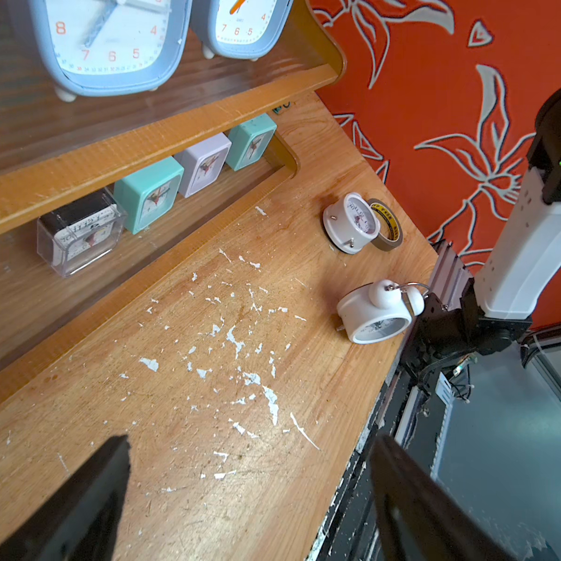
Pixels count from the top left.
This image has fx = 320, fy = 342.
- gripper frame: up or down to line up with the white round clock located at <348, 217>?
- Down.
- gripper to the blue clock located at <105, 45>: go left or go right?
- Left.
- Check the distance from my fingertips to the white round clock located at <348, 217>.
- Around 0.436m.
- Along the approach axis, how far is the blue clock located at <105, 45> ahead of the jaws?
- Around 0.146m.
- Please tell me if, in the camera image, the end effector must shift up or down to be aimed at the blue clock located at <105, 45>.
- Up.
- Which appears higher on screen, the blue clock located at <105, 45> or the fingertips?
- The blue clock located at <105, 45>.
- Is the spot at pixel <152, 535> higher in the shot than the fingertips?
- No.
